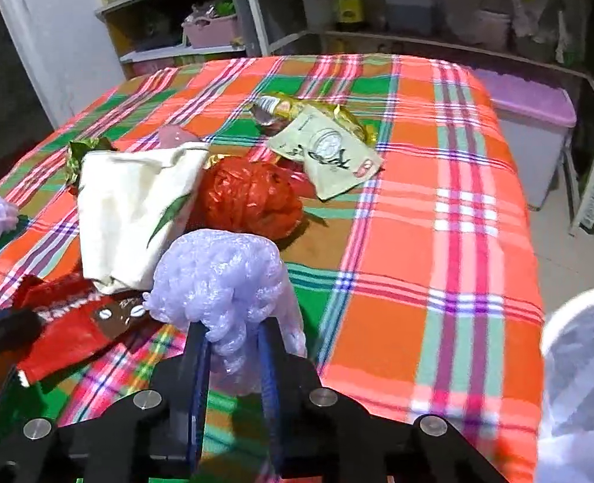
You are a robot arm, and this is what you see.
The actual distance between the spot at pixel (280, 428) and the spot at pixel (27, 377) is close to 16 cm.
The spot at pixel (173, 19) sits 115 cm from the camera.
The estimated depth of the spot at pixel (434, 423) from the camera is 7 cm.
